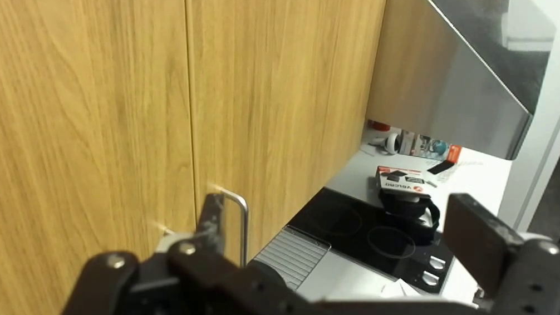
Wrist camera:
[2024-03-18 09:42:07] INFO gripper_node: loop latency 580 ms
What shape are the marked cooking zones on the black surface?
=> They are round, drawn as circles.
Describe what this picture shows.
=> A close view of wood-grain cupboard doors above a kitchen counter with a black cooktop and assorted items, with dark gripper parts in the foreground.
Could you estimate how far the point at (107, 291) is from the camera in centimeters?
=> 9
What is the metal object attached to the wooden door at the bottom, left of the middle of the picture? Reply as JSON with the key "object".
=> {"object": "handle"}
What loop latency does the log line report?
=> The log line reports a loop latency of 580 ms.
